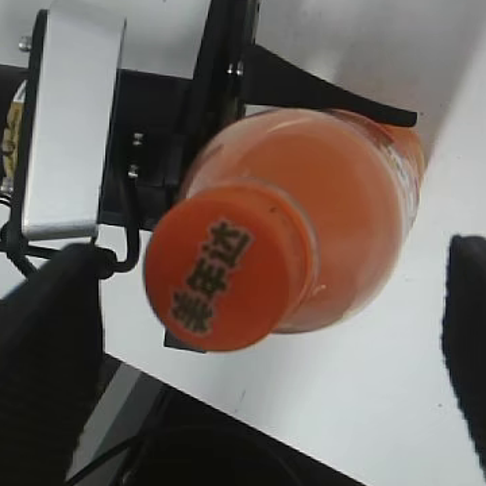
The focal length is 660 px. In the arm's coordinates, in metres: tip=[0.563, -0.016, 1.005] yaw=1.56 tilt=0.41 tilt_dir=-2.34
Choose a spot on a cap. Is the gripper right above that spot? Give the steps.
Cap: pixel (231, 267)
Where the gripper would land: (275, 290)
Gap right in the image ≈ -0.007 m
Gap up in the image ≈ 0.005 m
Image right, in the arm's axes = (cos(yaw), sin(yaw)) = (cos(1.56), sin(1.56)) = (0.011, 1.000)
Image up, in the arm's axes = (-sin(yaw), cos(yaw)) = (-1.000, 0.011)
Move = gap right × image right + gap up × image up = -0.007 × (0.011, 1.000) + 0.005 × (-1.000, 0.011) = (-0.005, -0.007) m
Goal = tip + move = (0.563, -0.016) + (-0.005, -0.007) = (0.558, -0.023) m
Length of the move = √((-0.005)² + (-0.007)²) = 0.009 m
Lined up (within 0.02 m)? 0.009 < 0.02, so yes
